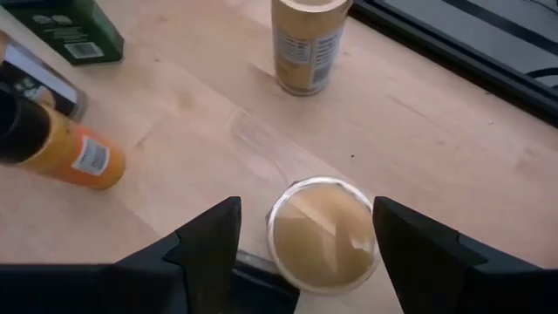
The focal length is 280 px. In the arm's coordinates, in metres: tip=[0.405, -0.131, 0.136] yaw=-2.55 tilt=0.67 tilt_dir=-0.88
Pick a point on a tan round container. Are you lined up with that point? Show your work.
Tan round container: pixel (323, 243)
Going straight down, the gripper lands at: (307, 215)
Gap right in the picture ≈ 0.008 m
Gap up in the picture ≈ -0.014 m
Picture right, in the arm's axes = (cos(yaw), sin(yaw)) = (cos(-2.55), sin(-2.55)) = (-0.830, -0.558)
Picture up, in the arm's axes = (-sin(yaw), cos(yaw)) = (0.558, -0.830)
Move = gap right × picture right + gap up × picture up = 0.008 × (-0.830, -0.558) + (-0.014) × (0.558, -0.830) = (-0.014, 0.007) m
Target = tip + move = (0.405, -0.131) + (-0.014, 0.007) = (0.391, -0.124) m
Distance to move = √((-0.014)² + 0.007²) = 0.016 m
Lined up (within 0.02 m)? 0.016 < 0.02, so yes
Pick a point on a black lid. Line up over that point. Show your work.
Black lid: pixel (23, 117)
Going straight down, the gripper lands at: (307, 215)
Gap right in the picture ≈ -0.168 m
Gap up in the picture ≈ 0.057 m
Picture right, in the arm's axes = (cos(yaw), sin(yaw)) = (cos(-2.55), sin(-2.55)) = (-0.830, -0.558)
Picture up, in the arm's axes = (-sin(yaw), cos(yaw)) = (0.558, -0.830)
Move = gap right × picture right + gap up × picture up = -0.168 × (-0.830, -0.558) + 0.057 × (0.558, -0.830) = (0.171, 0.046) m
Target = tip + move = (0.405, -0.131) + (0.171, 0.046) = (0.576, -0.085) m
Distance to move = √(0.171² + 0.046²) = 0.177 m
Already lined up (within 0.02 m)? 0.177 ≥ 0.02, so no
